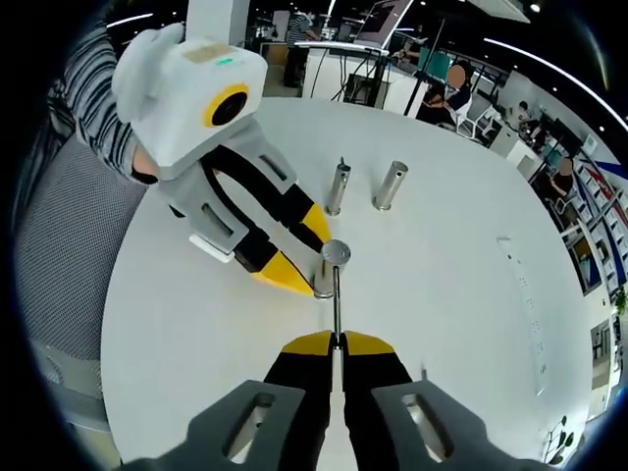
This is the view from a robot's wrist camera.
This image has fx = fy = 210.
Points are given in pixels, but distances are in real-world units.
(1) The spot at <173, 270> is how far from the spot at <368, 167>? Roughly is fine.
Solution: 296 mm.
(2) What's the depth of the spot at <504, 251> in this frame? Roughly is fine.
Solution: 263 mm.
(3) Estimate the real-world distance between the spot at <494, 162> and the spot at <426, 366>. Roughly is fine.
Solution: 721 mm.
(4) Figure out whether the spot at <388, 93> or the spot at <173, 270> is nearer the camera.
Solution: The spot at <173, 270>.
(5) Which is further off, the spot at <494, 162> or the spot at <375, 304>?
Solution: The spot at <494, 162>.
(6) At what distance from the camera does the spot at <368, 167> appear? Roughly is fine.
Solution: 304 mm.
